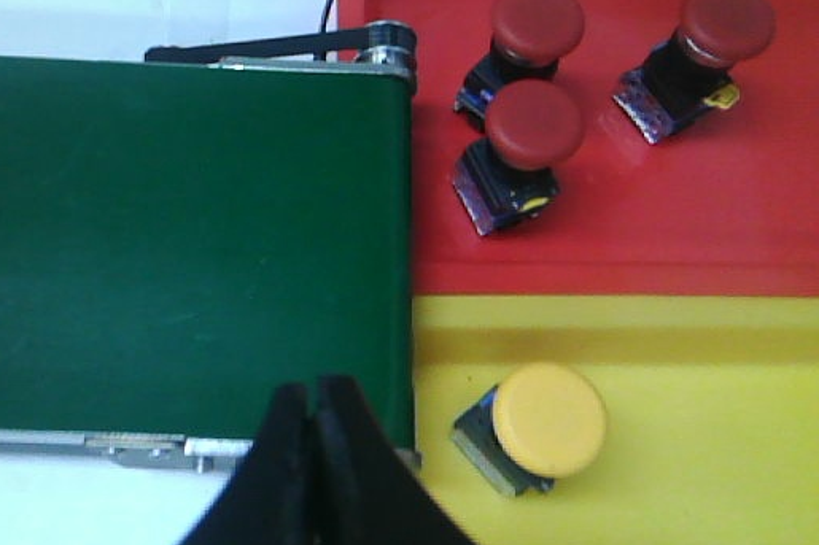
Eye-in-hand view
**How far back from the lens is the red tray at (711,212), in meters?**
It's about 0.37 m away.

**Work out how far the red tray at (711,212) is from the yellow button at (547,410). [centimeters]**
Somewhere around 17 cm.

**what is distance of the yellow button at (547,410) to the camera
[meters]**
I'd say 0.26 m.

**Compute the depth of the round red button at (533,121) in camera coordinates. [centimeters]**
30 cm from the camera.

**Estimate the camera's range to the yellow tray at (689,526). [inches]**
Somewhere near 13 in.

